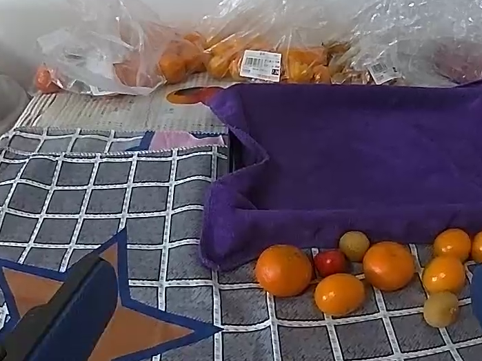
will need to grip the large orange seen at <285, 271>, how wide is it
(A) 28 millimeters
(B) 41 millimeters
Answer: B
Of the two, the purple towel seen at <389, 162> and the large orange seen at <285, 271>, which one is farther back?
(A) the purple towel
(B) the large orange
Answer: A
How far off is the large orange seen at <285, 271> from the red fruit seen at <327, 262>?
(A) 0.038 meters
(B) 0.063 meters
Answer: A
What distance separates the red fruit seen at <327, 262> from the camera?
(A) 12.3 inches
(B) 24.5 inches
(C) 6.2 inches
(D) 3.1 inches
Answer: A
